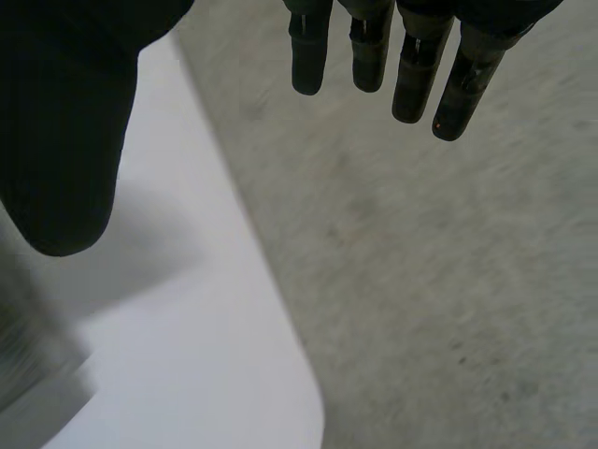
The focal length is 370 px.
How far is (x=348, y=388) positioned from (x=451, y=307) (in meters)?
0.205

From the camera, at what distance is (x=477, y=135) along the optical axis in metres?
0.475

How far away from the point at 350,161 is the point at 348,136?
3.5 centimetres

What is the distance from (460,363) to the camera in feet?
1.731

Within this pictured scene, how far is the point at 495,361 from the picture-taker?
517 millimetres

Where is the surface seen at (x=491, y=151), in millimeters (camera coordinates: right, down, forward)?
(253, -91, 474)

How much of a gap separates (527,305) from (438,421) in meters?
0.219

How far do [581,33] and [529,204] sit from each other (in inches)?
8.13

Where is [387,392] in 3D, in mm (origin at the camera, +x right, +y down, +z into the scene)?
(142, 266, 570)

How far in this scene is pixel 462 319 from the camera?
1.696 ft

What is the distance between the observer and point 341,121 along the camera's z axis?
0.515 m

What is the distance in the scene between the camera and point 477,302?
0.508 metres

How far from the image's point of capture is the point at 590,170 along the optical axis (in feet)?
1.473

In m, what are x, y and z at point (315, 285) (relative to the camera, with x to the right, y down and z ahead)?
(0.030, 0.098, 0.563)

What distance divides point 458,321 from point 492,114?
0.284 meters

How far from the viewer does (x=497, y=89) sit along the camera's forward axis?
461mm

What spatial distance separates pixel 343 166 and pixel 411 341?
0.278m

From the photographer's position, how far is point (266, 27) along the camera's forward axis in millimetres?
518
